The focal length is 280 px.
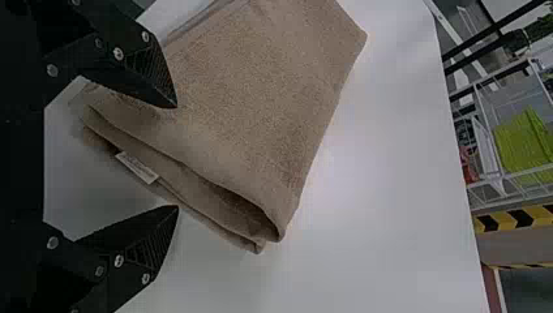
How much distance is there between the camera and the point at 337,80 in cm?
37.3

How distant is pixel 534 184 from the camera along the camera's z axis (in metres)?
1.44

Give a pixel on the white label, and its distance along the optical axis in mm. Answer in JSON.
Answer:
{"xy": [136, 167], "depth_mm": 192}

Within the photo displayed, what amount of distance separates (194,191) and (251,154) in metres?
0.06

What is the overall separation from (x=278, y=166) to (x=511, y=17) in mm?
2328

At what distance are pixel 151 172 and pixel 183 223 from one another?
4.2 cm

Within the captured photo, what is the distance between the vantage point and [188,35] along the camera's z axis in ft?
0.83

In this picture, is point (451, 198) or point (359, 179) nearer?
point (359, 179)

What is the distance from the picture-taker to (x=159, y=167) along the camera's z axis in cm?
20.0

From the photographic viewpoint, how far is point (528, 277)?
3063 millimetres

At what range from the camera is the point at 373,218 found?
336mm

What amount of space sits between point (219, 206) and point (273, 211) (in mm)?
41

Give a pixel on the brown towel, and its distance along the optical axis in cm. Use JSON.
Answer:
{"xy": [254, 84], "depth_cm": 28.4}

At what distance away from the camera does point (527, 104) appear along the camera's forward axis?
6.170 ft

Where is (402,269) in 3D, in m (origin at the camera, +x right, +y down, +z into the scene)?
(0.144, 0.135, 0.333)

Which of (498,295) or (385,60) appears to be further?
(498,295)

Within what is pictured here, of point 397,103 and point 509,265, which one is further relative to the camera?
point 509,265

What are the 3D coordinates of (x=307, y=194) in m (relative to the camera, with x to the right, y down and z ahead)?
(0.026, 0.040, 0.283)

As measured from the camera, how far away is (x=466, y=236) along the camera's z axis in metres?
0.47
